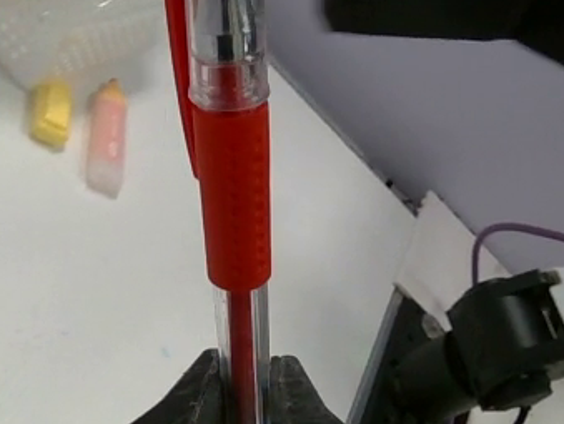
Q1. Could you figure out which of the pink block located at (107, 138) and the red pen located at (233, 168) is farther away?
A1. pink block

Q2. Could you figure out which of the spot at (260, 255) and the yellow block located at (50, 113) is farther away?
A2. yellow block located at (50, 113)

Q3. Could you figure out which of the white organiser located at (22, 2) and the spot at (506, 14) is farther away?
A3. white organiser located at (22, 2)

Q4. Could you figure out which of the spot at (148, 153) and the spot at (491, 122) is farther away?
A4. spot at (491, 122)

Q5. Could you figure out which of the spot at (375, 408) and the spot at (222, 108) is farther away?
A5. spot at (375, 408)

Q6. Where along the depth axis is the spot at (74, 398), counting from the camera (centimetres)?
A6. 34.1

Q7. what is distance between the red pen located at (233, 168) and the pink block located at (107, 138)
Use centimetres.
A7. 38.2

